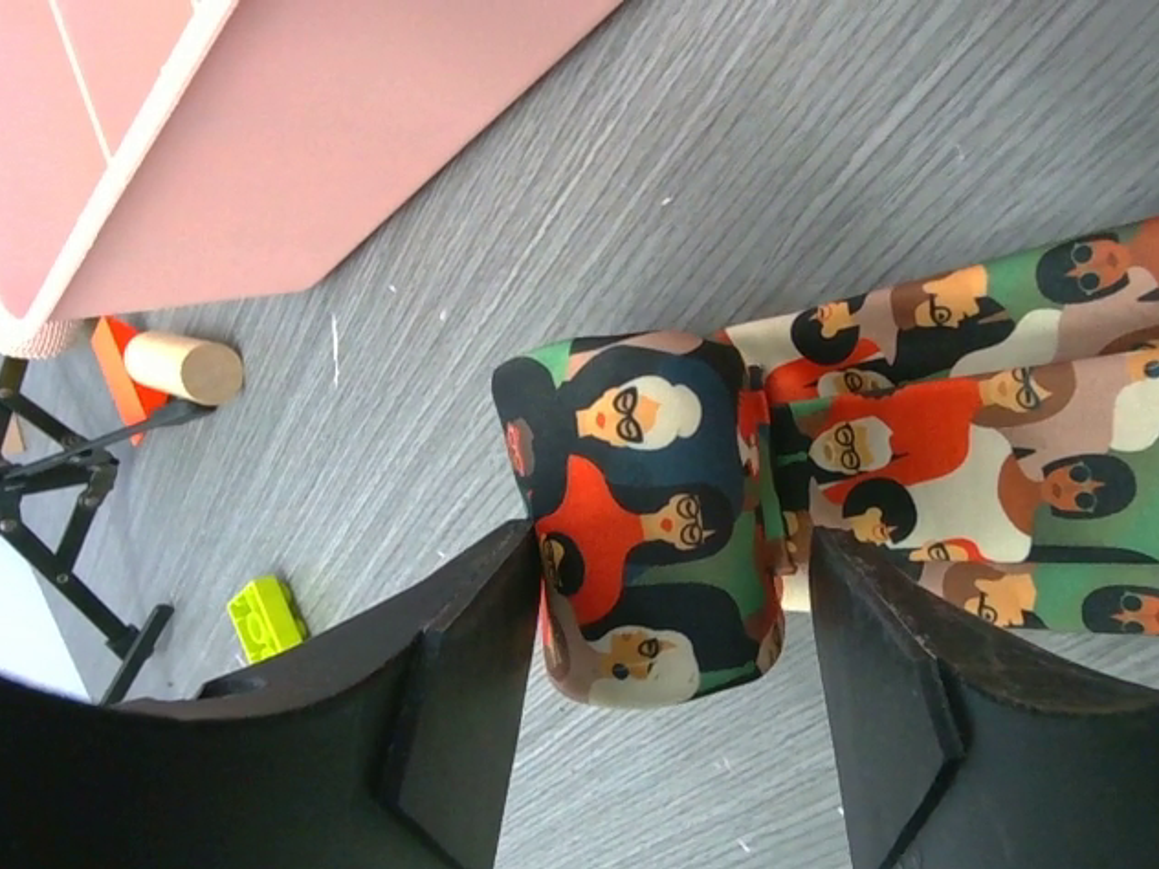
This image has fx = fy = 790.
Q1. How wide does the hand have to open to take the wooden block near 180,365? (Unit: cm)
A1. 2.2 cm

